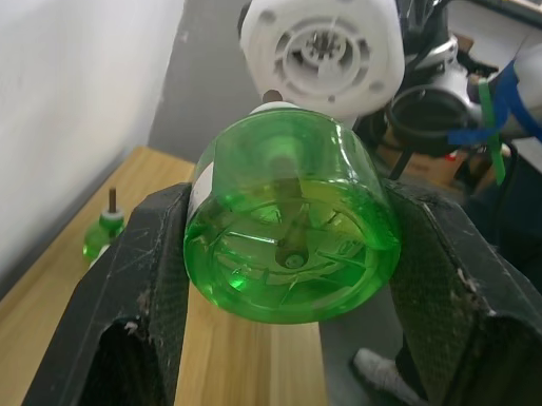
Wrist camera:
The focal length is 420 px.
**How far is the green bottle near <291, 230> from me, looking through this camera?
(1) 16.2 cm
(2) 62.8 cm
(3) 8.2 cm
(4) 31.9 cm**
3

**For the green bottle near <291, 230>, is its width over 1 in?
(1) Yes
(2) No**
1

